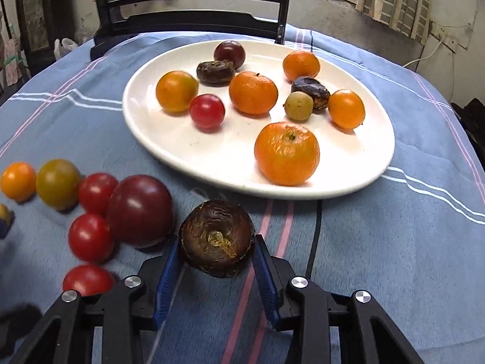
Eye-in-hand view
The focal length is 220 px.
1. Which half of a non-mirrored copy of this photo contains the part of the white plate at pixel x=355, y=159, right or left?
right
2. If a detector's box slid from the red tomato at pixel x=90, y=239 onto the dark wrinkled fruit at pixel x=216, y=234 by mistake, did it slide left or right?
right
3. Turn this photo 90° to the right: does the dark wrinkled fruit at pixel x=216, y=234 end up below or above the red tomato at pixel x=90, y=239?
below
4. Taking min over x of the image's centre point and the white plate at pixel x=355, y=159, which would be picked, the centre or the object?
the centre
